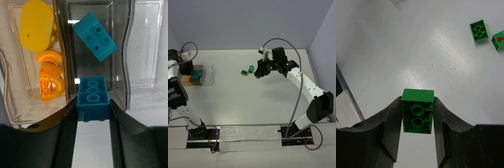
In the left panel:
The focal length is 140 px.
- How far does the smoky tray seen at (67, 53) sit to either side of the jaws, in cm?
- Around 3.7 cm to the left.
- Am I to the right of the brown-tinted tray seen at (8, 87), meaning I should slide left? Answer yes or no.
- Yes.
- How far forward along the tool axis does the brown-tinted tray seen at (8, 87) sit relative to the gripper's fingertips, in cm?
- 2.7 cm from the fingertips.
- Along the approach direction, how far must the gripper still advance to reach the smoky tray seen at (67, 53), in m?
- About 0.066 m.
